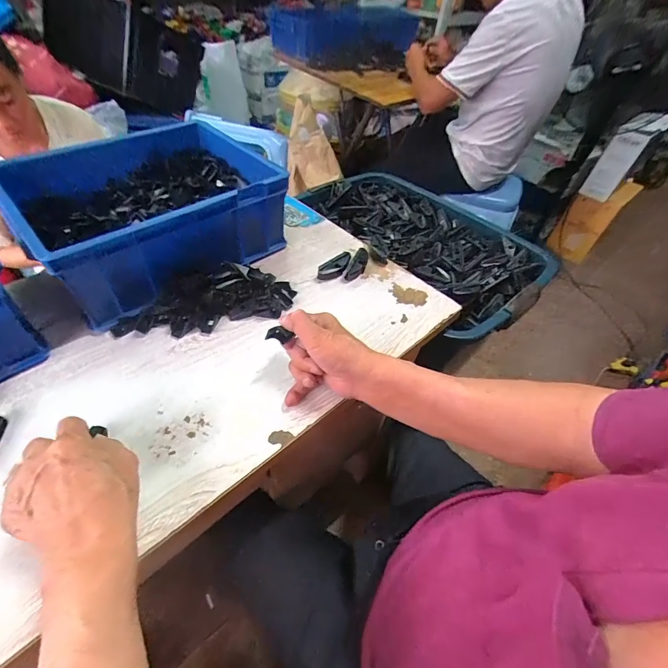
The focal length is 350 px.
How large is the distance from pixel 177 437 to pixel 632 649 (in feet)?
1.229

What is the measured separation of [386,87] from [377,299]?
1235 mm

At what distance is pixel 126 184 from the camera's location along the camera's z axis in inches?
23.03

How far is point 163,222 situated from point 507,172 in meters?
1.318

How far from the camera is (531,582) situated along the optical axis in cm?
22.8

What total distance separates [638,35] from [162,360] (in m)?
2.015

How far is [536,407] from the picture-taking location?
34.0 cm

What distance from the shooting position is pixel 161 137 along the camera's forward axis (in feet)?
1.984

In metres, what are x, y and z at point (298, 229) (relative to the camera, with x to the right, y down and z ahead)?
(-0.068, -0.196, 0.664)

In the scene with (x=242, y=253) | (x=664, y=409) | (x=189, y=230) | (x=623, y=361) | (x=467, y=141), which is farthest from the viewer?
(x=623, y=361)

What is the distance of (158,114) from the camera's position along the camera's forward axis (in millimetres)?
1888

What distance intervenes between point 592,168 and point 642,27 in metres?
0.469

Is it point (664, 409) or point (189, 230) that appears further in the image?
point (189, 230)

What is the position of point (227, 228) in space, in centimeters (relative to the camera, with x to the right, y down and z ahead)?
(-15.7, -15.4, 51.7)

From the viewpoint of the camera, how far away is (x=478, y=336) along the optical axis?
0.579 metres

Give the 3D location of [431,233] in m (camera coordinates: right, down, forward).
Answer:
(0.220, -0.227, 0.817)

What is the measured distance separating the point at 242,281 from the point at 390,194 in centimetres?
54.6

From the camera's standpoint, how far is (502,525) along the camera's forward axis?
0.303 m

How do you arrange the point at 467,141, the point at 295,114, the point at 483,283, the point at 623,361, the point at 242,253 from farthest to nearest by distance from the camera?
the point at 295,114, the point at 623,361, the point at 467,141, the point at 483,283, the point at 242,253

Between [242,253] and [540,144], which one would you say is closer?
[242,253]

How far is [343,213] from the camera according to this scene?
2.739 ft

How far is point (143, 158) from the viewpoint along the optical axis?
59.0 cm
